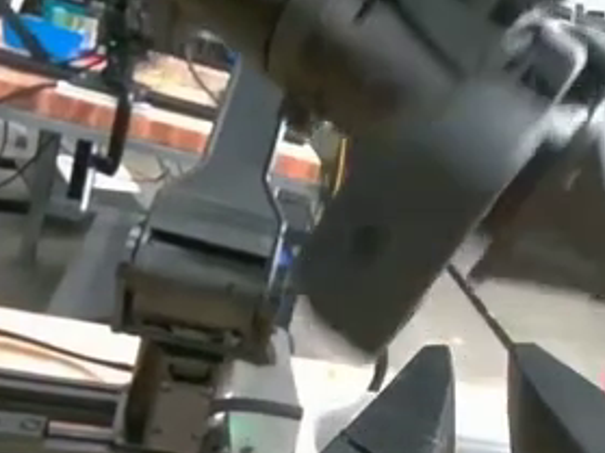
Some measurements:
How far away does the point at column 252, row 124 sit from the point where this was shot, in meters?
0.387 m

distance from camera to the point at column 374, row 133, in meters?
0.194 m

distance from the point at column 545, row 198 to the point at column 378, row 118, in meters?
0.050 m

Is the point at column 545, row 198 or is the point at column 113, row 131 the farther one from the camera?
the point at column 113, row 131

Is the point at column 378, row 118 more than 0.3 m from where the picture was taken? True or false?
false

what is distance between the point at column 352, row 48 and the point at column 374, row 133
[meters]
0.023 m

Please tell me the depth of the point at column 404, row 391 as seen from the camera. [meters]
0.086 m

